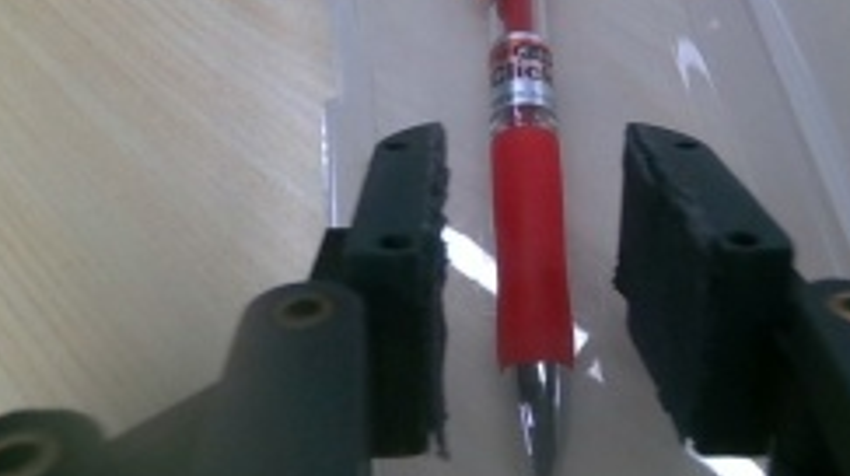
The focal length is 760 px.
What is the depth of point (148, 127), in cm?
14.8
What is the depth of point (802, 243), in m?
0.125
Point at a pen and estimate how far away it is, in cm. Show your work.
Location: (533, 309)
Edges: (490, 144), (553, 139)
Span in pixels = sqrt((553 - 490)**2 + (144 - 139)**2) = 63 px
Real span ~ 1.0 cm
Depth = focal length * real span / span in pixels = 760 * 1.0 / 63 = 12.1 cm
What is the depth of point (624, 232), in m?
0.100
